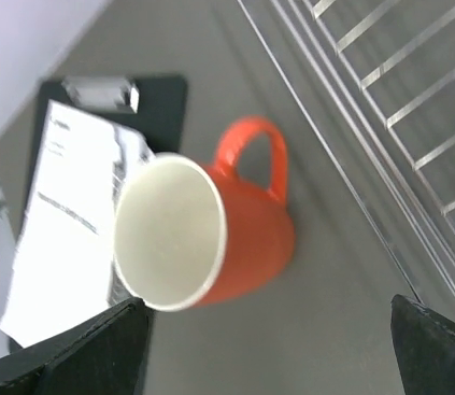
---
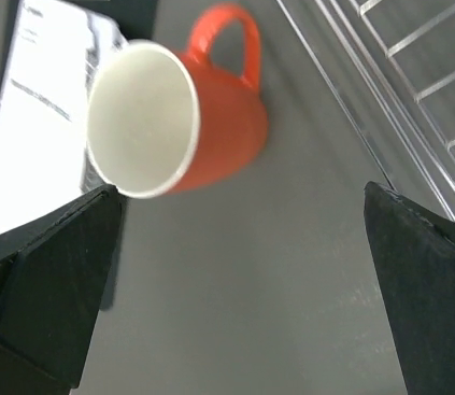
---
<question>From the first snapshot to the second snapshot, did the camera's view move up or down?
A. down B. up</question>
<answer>A. down</answer>
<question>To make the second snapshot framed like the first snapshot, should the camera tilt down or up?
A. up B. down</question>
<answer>A. up</answer>
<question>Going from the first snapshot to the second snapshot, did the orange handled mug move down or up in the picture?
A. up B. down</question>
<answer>A. up</answer>
